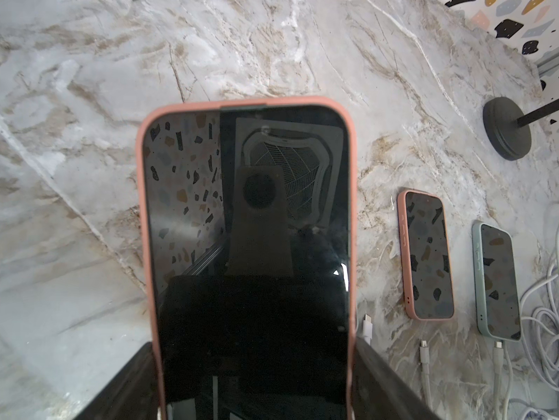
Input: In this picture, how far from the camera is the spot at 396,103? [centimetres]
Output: approx. 36.2 cm
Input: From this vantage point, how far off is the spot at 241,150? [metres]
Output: approx. 0.077 m
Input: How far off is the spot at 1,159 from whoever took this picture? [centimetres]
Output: approx. 14.8 cm
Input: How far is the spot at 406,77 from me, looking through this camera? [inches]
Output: approx. 15.2 in
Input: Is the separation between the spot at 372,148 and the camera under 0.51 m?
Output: yes
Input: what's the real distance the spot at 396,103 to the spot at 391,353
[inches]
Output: approx. 12.1 in
